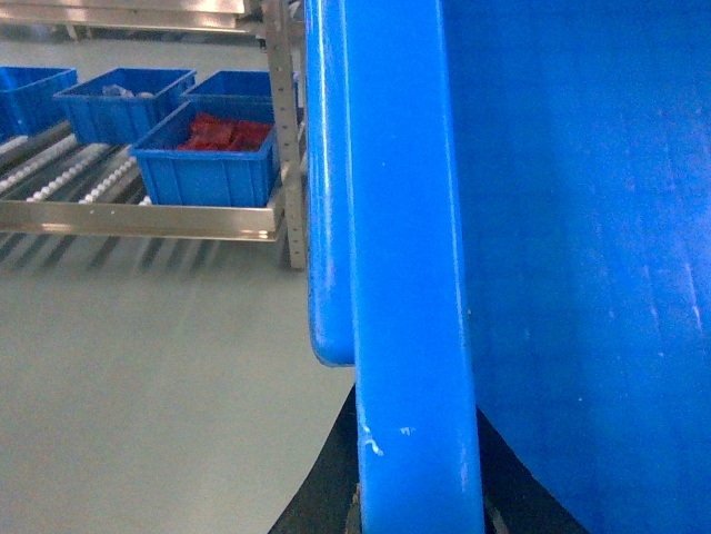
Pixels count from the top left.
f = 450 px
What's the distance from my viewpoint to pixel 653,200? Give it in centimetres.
23.2 cm.

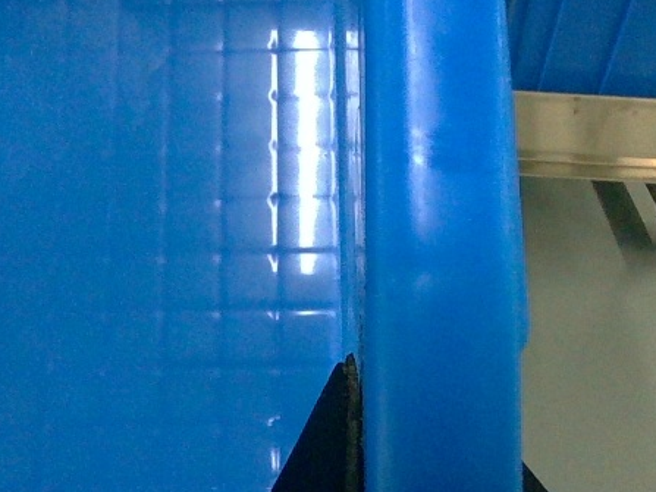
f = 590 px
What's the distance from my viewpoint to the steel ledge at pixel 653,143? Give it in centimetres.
65.7 cm.

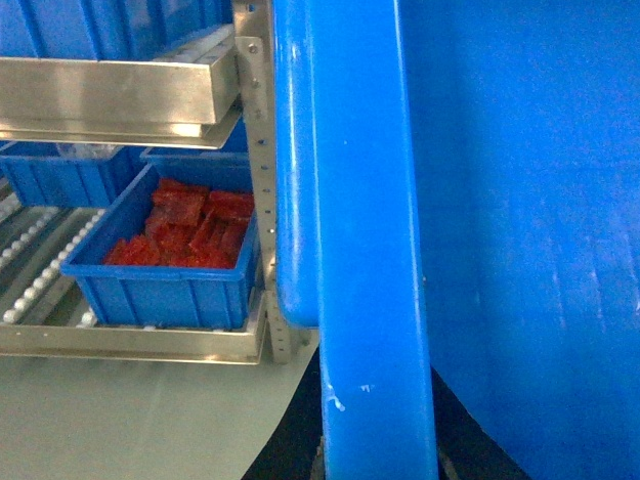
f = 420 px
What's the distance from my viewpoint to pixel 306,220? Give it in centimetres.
6.7 cm.

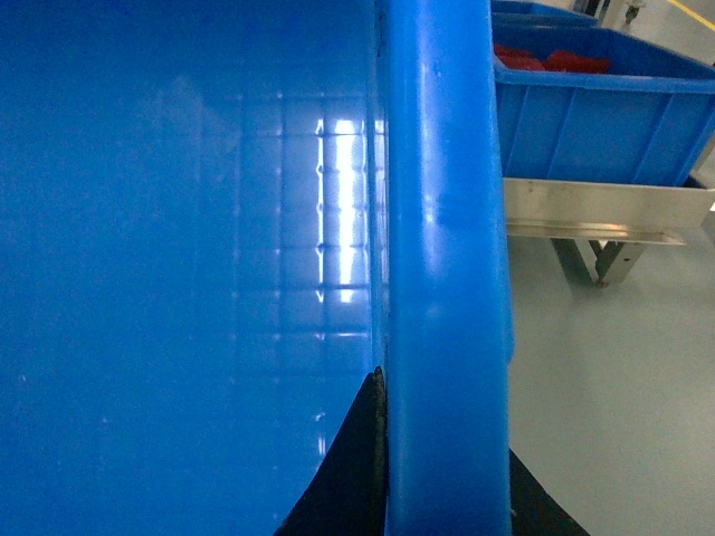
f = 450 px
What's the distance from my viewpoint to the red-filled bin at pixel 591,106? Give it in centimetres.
65.9 cm.

